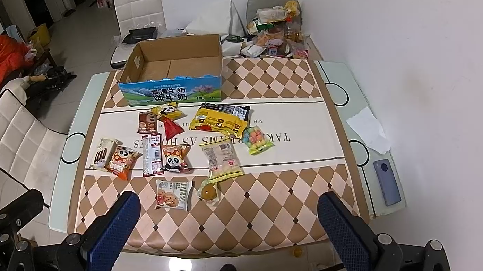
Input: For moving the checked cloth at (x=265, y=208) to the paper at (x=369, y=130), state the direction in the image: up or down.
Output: Up
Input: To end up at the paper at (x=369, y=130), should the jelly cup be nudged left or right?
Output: Right
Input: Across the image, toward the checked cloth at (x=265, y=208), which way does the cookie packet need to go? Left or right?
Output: Right
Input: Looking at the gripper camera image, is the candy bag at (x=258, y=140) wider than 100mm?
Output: Nope
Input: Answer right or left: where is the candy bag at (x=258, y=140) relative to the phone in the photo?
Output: Left
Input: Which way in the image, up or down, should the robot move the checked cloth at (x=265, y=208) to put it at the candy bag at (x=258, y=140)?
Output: Up
